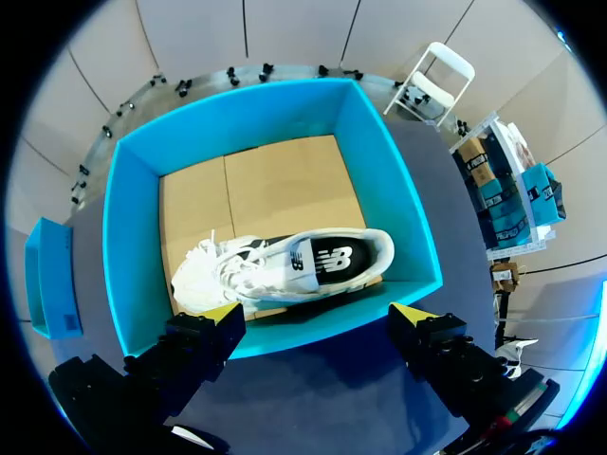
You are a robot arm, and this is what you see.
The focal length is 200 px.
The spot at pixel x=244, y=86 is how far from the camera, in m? About 1.317 metres.
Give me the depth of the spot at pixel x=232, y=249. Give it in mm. About 215 millimetres.
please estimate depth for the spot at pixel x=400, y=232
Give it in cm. About 23.6 centimetres.
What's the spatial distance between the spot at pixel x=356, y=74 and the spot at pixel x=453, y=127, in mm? About 1215 millimetres.
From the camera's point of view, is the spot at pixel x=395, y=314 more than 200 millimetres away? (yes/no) No.
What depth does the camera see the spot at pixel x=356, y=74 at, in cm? About 144.9 centimetres.
